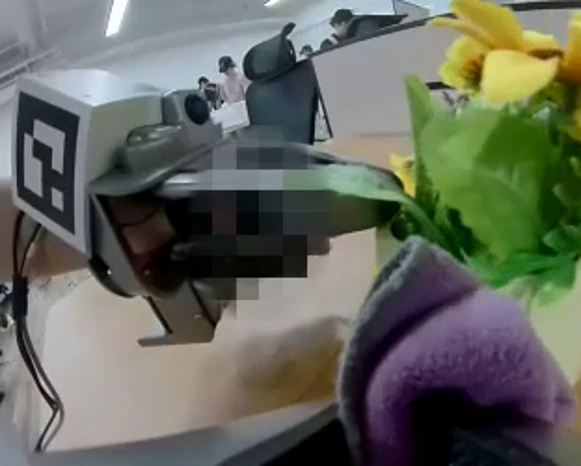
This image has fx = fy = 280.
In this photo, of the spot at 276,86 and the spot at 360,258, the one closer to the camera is the spot at 360,258.
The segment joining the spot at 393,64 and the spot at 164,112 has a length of 23.5 in.
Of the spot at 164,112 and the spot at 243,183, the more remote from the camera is the spot at 164,112.
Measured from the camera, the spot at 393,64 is 22.2 in away.
